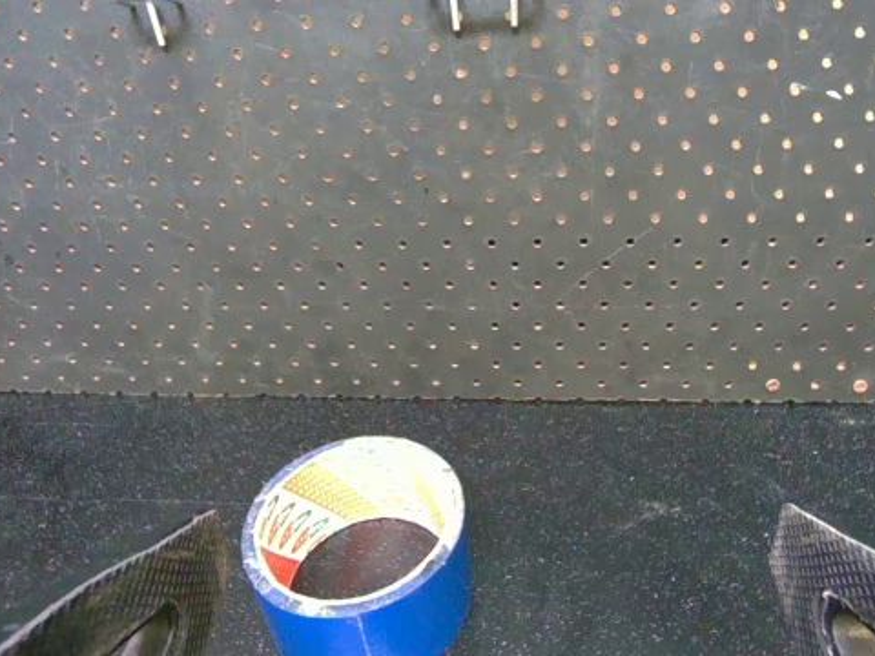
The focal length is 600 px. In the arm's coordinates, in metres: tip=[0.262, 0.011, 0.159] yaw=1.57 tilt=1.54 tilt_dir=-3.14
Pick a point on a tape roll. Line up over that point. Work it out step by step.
Tape roll: at (354, 527)
Spot straight below the gripper: below the image
Gap right in the image: about -0.080 m
Gap up in the image: about 0.135 m
Image right, in the arm's axes = (cos(yaw), sin(yaw)) = (cos(1.57), sin(1.57)) = (0.001, 1.000)
Image up, in the arm's axes = (-sin(yaw), cos(yaw)) = (-1.000, 0.001)
Move = gap right * image right + gap up * image up = -0.080 * (0.001, 1.000) + 0.135 * (-1.000, 0.001) = (-0.135, -0.080) m
New position = tip + move = (0.262, 0.011) + (-0.135, -0.080) = (0.127, -0.069) m
Length of the move = sqrt((-0.135)^2 + (-0.080)^2) = 0.157 m
Lined up already (within 0.02 m)? 0.157 >= 0.02, so no
